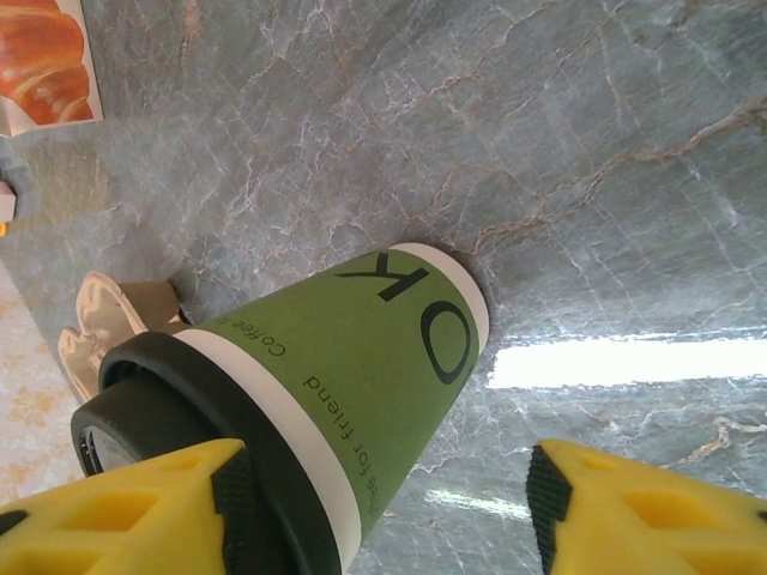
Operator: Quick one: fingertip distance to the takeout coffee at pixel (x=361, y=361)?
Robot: approx. 1.4 in
